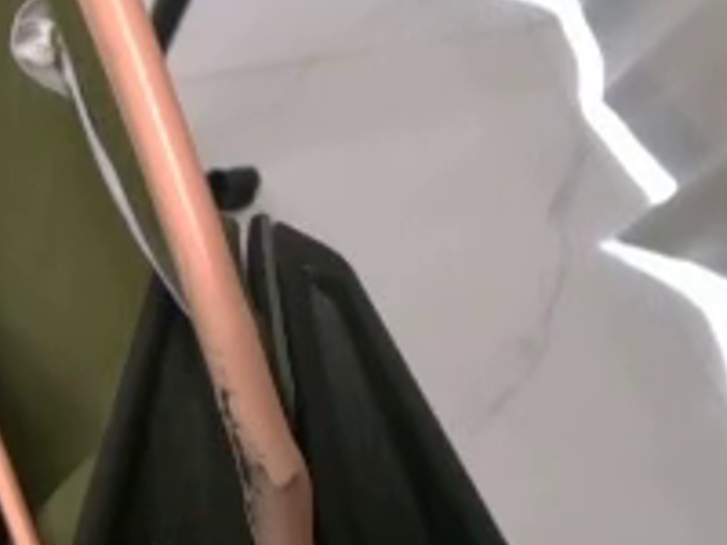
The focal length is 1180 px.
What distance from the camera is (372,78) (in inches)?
54.37

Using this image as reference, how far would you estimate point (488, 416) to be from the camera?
4.104ft

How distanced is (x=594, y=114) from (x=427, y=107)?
0.696ft

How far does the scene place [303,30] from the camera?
137.2 cm

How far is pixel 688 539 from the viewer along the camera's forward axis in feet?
4.208

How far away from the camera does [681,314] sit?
1.404 meters

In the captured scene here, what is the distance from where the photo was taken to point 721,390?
137.5 centimetres

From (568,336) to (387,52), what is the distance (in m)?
0.387

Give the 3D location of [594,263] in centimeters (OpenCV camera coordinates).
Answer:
(25.2, -1.1, 139.0)

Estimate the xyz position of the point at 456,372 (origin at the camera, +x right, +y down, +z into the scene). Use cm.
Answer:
(9.1, 10.3, 126.0)

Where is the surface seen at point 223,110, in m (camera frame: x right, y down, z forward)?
(-0.156, -0.178, 1.283)

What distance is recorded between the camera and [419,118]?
1.382m

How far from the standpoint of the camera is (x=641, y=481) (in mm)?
1290

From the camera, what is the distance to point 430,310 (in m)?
1.278
